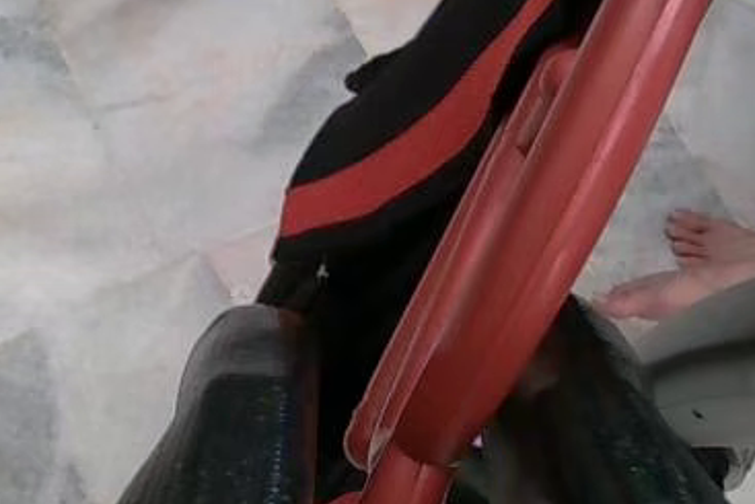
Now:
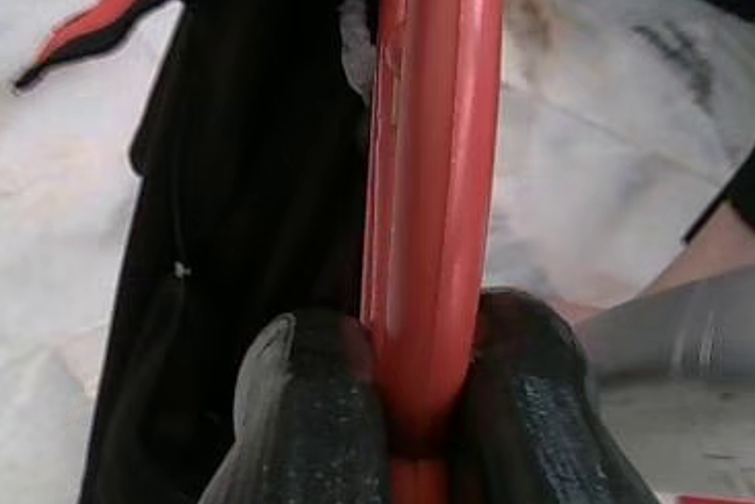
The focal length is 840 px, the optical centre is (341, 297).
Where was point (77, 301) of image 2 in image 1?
[226, 208]
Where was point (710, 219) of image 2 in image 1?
out of view
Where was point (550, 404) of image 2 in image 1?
on the gripper
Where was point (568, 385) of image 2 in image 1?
on the gripper
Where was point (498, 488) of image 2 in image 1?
on the gripper
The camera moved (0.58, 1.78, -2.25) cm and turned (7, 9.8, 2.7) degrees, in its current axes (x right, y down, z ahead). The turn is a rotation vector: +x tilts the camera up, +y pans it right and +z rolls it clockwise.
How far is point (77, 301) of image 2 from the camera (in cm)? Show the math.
In image 1: (226, 208)
Lens distortion: small
Corrected for the turn = (226, 208) rotated by (-7, -9.8, -2.7) degrees = (74, 319)
Shift in y = 319 - 301 = 18 px
Pixels from centre = 319 - 297 = 22 px
Depth = (focal length * move down - pixels from centre * move ahead) / shift = (840 * 1.78 - 22 * (-2.25)) / 18 = (1495.2 - (-49.5)) / 18 = 1544.7 / 18 = 85.8 cm
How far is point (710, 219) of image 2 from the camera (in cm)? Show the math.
In image 1: out of view, so can't triangulate
Estimated depth: about 73.2 cm
